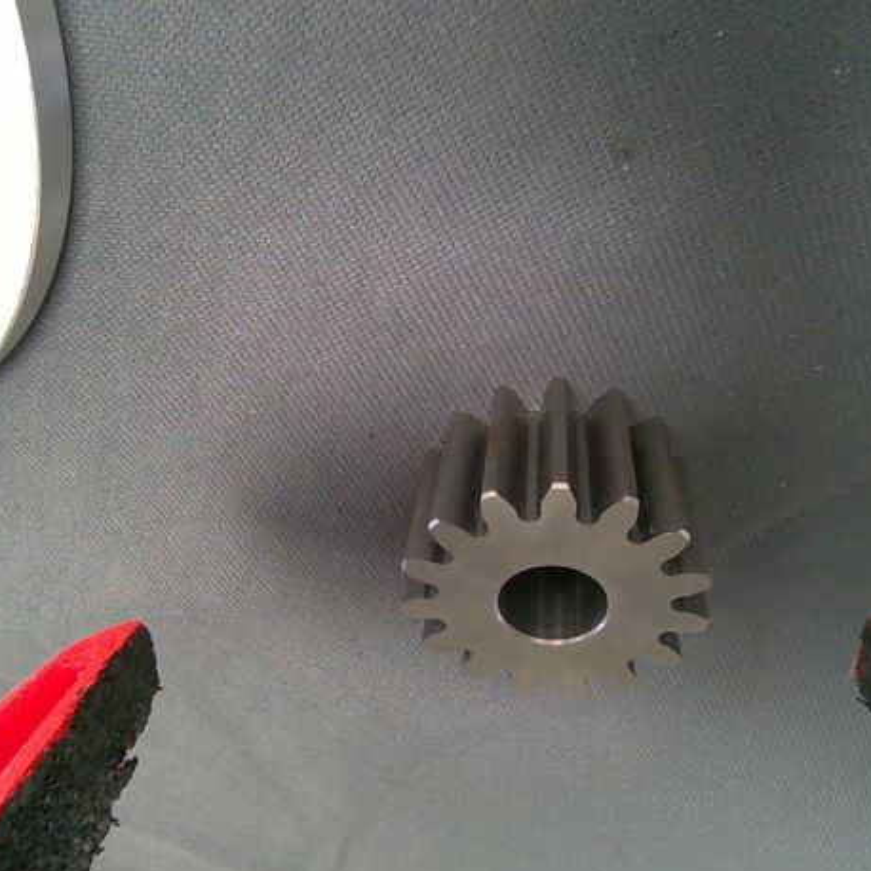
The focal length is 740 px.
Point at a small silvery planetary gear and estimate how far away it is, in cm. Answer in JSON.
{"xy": [550, 560], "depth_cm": 9.4}
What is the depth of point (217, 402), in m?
0.116
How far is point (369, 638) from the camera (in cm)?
14.5
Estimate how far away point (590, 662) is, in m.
0.105
